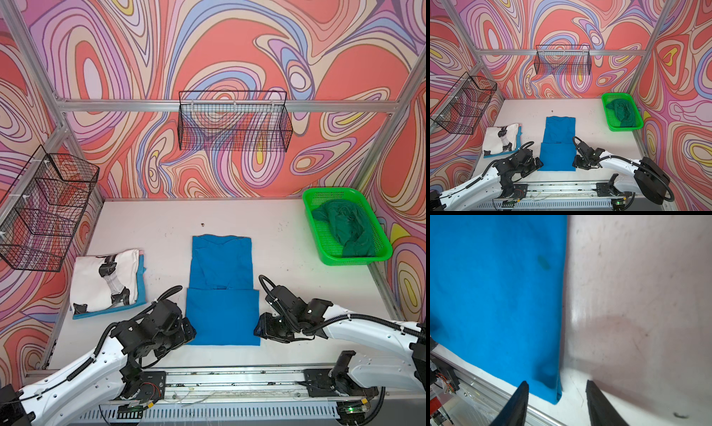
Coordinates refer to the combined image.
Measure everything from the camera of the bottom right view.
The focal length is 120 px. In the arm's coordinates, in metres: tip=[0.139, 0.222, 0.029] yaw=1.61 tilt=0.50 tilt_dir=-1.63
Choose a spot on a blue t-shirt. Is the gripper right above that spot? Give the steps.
Blue t-shirt: pixel (485, 288)
Going straight down, the gripper lands at: (564, 371)
Error right in the picture ≈ -0.058 m
Error up in the picture ≈ 0.068 m
Picture right, in the arm's axes = (cos(yaw), sin(yaw)) = (cos(1.61), sin(1.61)) = (-0.039, 0.999)
Picture up, in the arm's axes = (-sin(yaw), cos(yaw)) = (-0.999, -0.039)
Move = error right × picture right + error up × picture up = -0.058 × (-0.039, 0.999) + 0.068 × (-0.999, -0.039) = (-0.066, -0.061) m
New position = tip + move = (0.139, 0.222) + (-0.066, -0.061) = (0.073, 0.161) m
Distance to move = √((-0.066)² + (-0.061)²) = 0.090 m
Lined up (within 0.02 m)? 0.090 ≥ 0.02, so no
